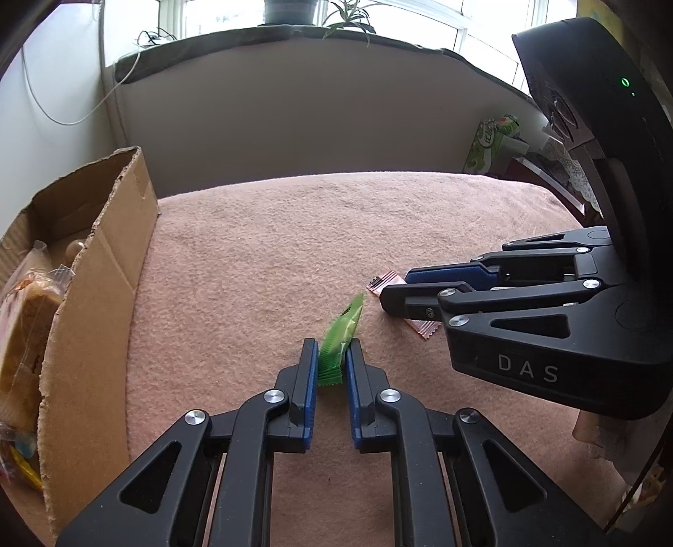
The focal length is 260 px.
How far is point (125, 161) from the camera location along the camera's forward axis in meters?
0.143

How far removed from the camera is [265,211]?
0.640ft

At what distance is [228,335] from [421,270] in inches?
4.58

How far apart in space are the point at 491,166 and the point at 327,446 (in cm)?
94.4

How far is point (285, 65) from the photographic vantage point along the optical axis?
0.433m

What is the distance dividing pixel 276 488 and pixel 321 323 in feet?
0.292

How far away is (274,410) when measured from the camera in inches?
2.87

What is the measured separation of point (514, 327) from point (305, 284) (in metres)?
0.116

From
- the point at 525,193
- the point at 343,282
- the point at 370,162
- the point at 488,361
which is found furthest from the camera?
the point at 370,162

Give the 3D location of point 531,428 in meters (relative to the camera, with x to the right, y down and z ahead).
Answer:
(0.119, 0.089, 0.100)

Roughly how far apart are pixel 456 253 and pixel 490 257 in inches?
2.65

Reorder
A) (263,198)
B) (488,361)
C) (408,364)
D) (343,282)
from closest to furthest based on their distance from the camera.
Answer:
(488,361)
(408,364)
(343,282)
(263,198)

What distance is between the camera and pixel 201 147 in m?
0.525

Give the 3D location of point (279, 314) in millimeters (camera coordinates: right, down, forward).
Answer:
(-29, 19, 140)

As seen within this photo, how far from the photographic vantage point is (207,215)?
0.614 ft

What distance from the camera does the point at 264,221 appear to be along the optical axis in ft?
0.618

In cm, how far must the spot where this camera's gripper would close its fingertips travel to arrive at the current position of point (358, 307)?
2.5

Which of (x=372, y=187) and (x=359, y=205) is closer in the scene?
(x=359, y=205)

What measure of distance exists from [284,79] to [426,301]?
60.5 cm

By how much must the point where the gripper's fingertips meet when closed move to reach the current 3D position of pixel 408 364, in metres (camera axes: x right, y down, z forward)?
(0.041, 0.010, -0.002)

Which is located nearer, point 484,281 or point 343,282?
point 484,281

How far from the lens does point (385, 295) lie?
0.465 feet

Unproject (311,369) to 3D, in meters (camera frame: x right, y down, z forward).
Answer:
(-0.008, 0.035, 0.098)

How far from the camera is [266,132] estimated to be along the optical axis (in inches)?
21.89

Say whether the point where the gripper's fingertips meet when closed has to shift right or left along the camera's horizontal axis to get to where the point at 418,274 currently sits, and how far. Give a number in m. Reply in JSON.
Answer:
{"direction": "right", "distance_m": 0.052}

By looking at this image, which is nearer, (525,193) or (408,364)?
(408,364)

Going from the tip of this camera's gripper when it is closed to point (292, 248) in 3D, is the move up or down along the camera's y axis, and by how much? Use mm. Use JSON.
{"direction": "up", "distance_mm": 56}
